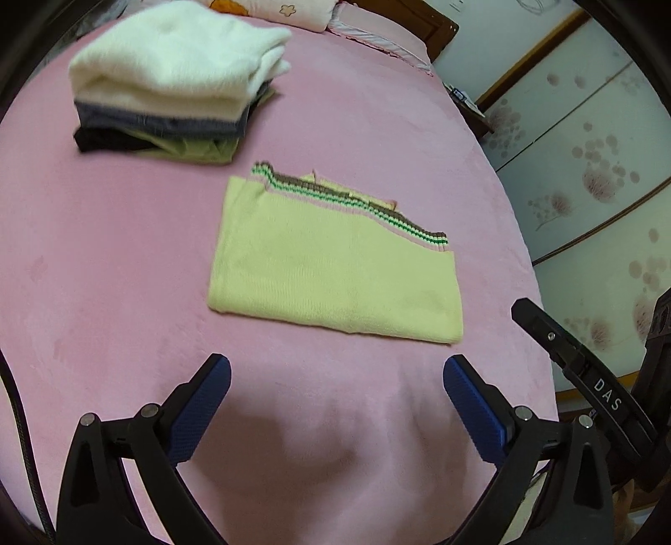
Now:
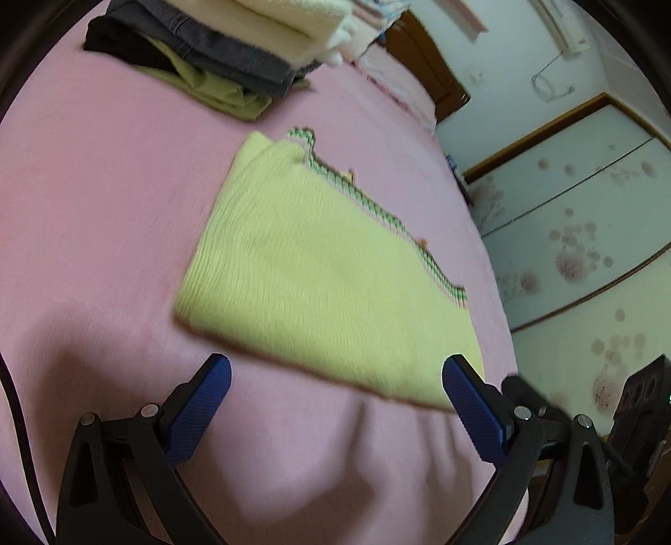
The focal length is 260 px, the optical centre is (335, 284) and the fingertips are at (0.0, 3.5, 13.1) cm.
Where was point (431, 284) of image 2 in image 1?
[401, 239]
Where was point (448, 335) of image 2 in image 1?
[427, 279]
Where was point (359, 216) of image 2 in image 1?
[315, 212]
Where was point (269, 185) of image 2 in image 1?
[242, 223]
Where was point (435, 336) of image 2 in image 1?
[409, 284]
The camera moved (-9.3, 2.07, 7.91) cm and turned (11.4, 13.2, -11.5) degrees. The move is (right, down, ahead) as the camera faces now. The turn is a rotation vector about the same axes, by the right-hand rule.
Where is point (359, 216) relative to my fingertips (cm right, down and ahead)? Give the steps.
In image 1: (315, 212)
Lens distortion: small
Corrected for the turn = (315, 212) rotated by (-11.4, -13.2, 11.5) degrees = (265, 255)
Shift in x = 265 - 359 = -94 px
Pixels from centre = 265 - 335 = -70 px
Depth = (focal length * move right - pixels from centre * move ahead) / shift = (260 * (-9.3) - (-70) * 7.91) / (-94) = (-2418 - (-553.7)) / (-94) = -1864.3 / (-94) = 19.8 cm
Right of the camera = (x - centre x) * depth / focal length = (359 - 335) * 19.8 / 260 = 1.8 cm
Down from the camera = (y - centre y) * depth / focal length = (216 - 284) * 19.8 / 260 = -5.2 cm
Offset = (right, down, depth) - fingertips = (1.8, -5.2, 19.8) - (0.0, 3.5, 13.1) = (1.8, -8.7, 6.7) cm
Would the fingertips close on that exact spot? no
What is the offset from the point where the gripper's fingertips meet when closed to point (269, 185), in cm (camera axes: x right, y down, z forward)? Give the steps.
In image 1: (242, 223)
Lens distortion: small
Corrected for the turn = (242, 223) rotated by (-11.4, -13.2, 11.5) degrees = (183, 247)
Shift in x = 183 - 269 = -86 px
Pixels from centre = 183 - 335 = -152 px
Depth = (focal length * move right - pixels from centre * move ahead) / shift = (260 * (-9.3) - (-152) * 7.91) / (-86) = (-2418 - (-1202.32)) / (-86) = -1215.68 / (-86) = 14.1 cm
Right of the camera: about -3.9 cm
Down from the camera: about -5.9 cm
Offset = (right, down, depth) - fingertips = (-3.9, -5.9, 14.1) - (0.0, 3.5, 13.1) = (-3.9, -9.4, 1.0) cm
Would the fingertips close on that exact spot? no
